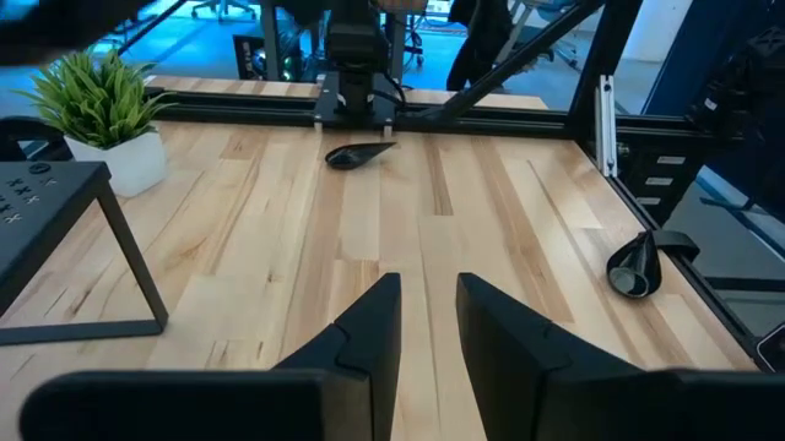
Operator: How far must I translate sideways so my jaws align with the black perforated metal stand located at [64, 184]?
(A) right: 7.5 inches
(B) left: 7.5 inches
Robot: B
